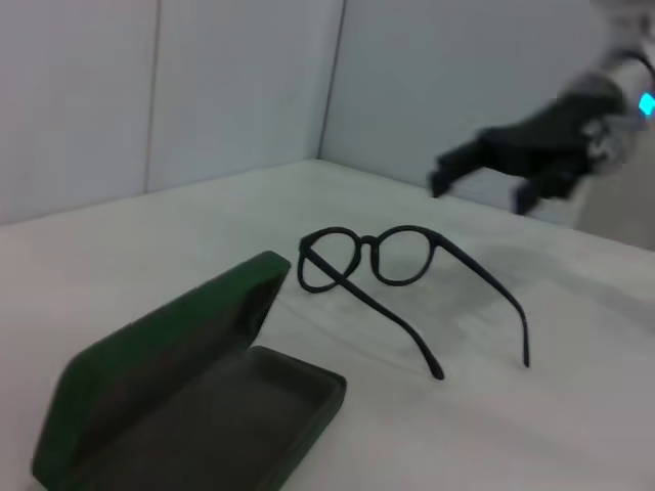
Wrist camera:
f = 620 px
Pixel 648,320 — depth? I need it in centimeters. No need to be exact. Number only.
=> 57
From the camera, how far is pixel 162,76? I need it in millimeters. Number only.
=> 620
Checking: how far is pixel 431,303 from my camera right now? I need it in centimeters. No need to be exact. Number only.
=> 53
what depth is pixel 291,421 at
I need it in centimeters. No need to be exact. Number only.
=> 32
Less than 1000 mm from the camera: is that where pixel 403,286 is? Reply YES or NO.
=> YES
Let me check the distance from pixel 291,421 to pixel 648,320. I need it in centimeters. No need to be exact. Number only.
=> 40
